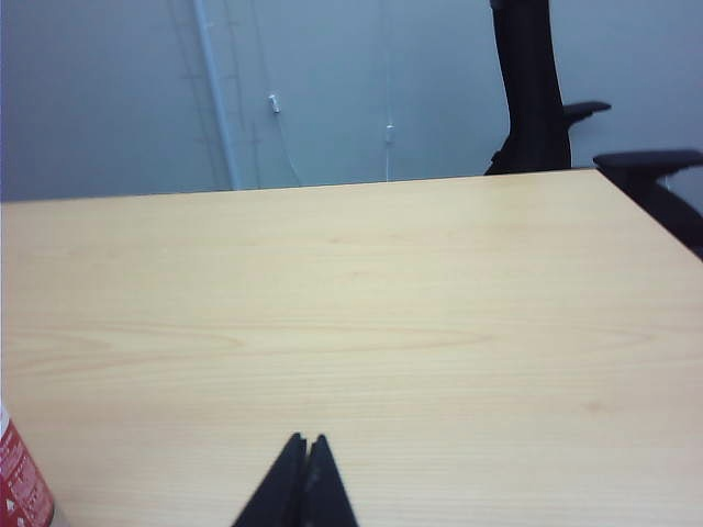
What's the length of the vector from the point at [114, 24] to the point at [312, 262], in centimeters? 168.0 cm.
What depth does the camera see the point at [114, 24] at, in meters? 1.741 m.
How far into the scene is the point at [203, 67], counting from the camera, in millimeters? 1799 mm.
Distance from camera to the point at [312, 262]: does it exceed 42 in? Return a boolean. False
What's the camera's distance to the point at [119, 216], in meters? 0.678 m.
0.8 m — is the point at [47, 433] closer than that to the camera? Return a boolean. True
